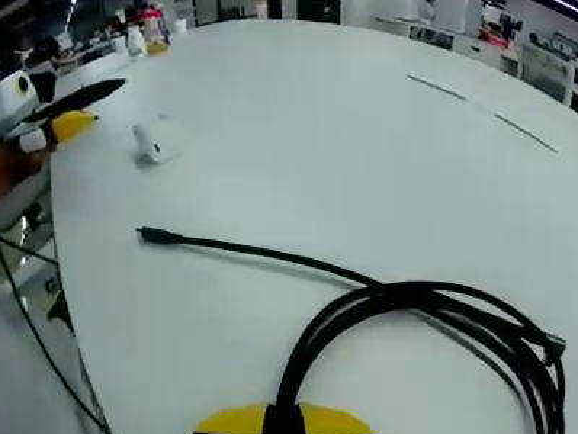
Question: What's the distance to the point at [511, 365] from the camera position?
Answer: 12.0 centimeters

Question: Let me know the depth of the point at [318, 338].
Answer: 13.7 centimeters

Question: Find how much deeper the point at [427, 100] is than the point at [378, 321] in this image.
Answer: 25.8 centimeters

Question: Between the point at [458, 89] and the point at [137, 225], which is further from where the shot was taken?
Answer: The point at [458, 89]

